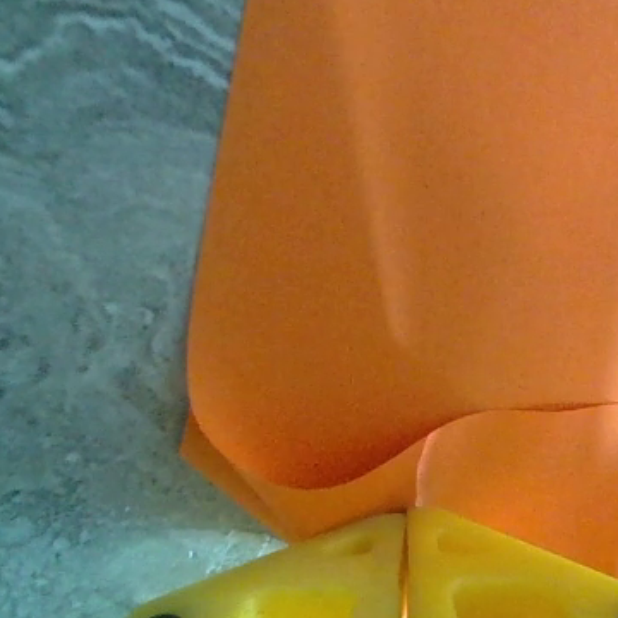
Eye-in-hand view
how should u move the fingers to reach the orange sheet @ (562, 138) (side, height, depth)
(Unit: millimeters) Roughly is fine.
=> right by 17, up by 56, forward by 3
